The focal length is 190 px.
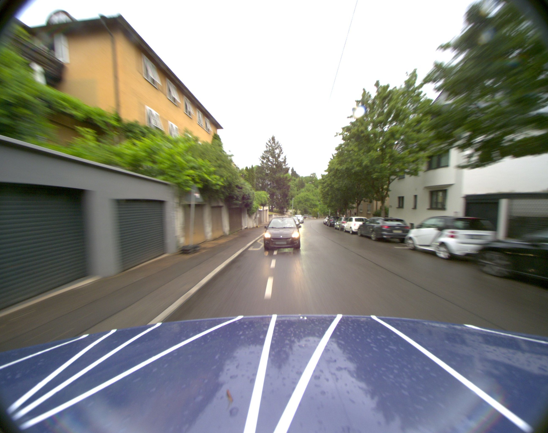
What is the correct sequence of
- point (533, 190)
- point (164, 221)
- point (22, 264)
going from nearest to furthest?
point (22, 264), point (164, 221), point (533, 190)

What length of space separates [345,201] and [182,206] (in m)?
26.7

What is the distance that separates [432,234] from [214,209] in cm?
1114

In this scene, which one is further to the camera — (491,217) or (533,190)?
(533,190)

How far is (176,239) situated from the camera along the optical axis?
7.77 metres

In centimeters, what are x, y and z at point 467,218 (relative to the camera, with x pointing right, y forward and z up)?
(1243, 1240, 2)

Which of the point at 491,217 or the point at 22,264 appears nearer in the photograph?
the point at 22,264

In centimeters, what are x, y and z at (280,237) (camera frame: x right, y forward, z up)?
(22, 803, -81)

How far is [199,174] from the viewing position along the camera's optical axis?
840cm

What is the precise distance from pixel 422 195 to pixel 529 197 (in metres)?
6.61

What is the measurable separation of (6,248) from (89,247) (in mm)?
1197

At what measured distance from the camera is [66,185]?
3.82 metres

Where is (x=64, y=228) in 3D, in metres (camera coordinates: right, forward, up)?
(-4.45, 4.06, -0.20)

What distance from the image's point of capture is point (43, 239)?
365 centimetres

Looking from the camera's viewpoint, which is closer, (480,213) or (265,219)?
(480,213)

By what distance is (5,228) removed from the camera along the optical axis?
123 inches

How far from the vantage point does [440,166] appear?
45.7 ft

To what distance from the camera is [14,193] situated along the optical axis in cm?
307

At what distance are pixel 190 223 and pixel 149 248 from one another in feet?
5.71

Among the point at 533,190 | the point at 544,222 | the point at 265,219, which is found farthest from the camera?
the point at 265,219

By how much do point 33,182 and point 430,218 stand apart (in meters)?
20.6

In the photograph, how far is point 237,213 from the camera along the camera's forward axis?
55.2 ft

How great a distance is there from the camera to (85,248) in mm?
4278
